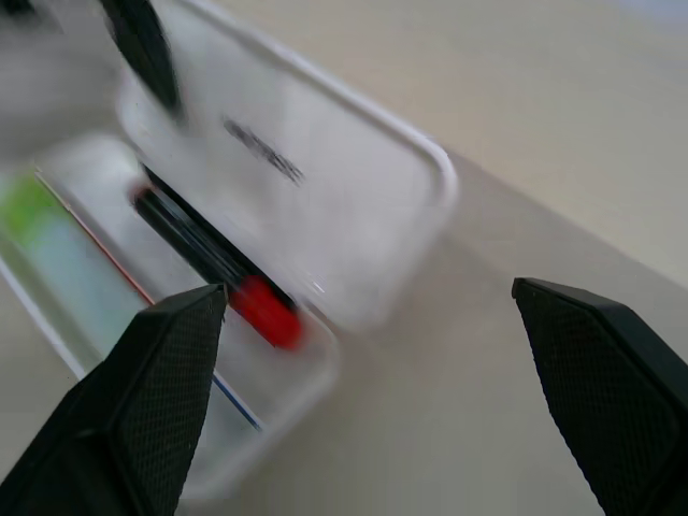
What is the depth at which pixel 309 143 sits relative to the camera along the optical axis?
18.1cm

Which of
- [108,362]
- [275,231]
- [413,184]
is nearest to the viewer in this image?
[108,362]

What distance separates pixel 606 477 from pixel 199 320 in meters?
0.08

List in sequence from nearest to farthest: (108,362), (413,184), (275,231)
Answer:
(108,362), (413,184), (275,231)

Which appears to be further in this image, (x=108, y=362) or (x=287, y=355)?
(x=287, y=355)

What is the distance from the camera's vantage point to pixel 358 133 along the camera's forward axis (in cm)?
16.6

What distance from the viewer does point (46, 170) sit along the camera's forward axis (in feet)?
0.82

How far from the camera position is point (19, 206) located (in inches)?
9.33

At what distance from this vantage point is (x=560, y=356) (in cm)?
8.1

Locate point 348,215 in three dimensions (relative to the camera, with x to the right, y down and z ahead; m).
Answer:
(0.004, -0.018, 0.179)

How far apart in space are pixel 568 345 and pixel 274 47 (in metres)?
0.16

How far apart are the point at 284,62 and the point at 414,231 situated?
0.09 meters

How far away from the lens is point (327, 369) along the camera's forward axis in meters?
0.19

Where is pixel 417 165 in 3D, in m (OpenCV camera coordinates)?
(0.029, -0.034, 0.155)

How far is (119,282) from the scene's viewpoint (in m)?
0.22

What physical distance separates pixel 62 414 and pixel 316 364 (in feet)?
0.47

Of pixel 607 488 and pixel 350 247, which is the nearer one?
pixel 607 488

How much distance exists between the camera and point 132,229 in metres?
0.24

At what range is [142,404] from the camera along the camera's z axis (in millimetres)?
60

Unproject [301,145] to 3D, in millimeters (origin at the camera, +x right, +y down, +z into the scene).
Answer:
(-16, -49, 184)

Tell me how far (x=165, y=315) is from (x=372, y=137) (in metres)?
0.11

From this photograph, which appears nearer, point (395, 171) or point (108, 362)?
point (108, 362)

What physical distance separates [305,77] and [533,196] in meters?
0.18
